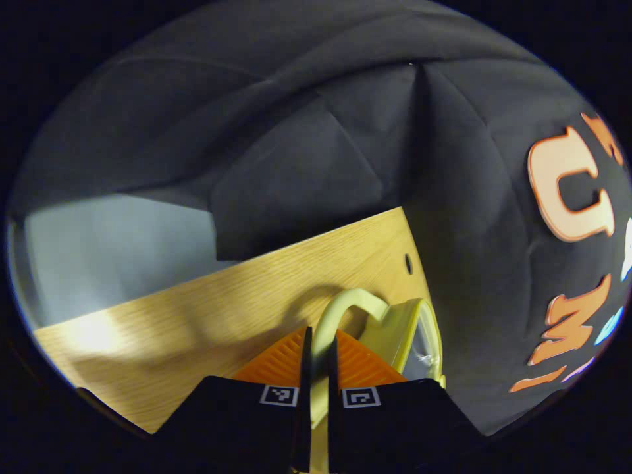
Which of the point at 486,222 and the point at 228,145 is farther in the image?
the point at 228,145

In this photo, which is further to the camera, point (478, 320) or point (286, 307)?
point (478, 320)

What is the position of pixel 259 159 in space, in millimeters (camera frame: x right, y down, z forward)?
(-203, -316, 693)

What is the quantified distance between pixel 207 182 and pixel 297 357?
0.86 meters

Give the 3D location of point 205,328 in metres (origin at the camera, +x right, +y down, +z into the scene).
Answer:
(-0.078, 0.072, 0.120)

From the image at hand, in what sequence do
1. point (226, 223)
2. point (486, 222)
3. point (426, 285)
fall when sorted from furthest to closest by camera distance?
1. point (226, 223)
2. point (426, 285)
3. point (486, 222)

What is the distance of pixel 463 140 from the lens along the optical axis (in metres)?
0.42

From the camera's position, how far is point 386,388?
0.212 ft

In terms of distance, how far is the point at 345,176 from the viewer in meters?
0.68

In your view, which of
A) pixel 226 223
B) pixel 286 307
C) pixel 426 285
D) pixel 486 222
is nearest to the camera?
pixel 286 307

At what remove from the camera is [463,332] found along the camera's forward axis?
525 mm

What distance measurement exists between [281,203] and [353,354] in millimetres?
717

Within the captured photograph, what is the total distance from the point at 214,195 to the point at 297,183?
0.38 meters

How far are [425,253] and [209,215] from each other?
0.89 meters

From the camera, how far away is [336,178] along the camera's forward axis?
68.7cm

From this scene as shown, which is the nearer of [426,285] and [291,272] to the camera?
[291,272]

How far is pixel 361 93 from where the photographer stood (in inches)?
19.79

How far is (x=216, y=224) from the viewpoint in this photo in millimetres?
883

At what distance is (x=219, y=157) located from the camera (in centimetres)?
67.7

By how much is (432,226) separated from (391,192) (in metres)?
0.18

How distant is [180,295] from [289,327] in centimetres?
10.2

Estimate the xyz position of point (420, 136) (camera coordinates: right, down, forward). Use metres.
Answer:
(0.309, -0.344, 0.509)

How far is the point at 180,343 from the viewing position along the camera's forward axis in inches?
4.00
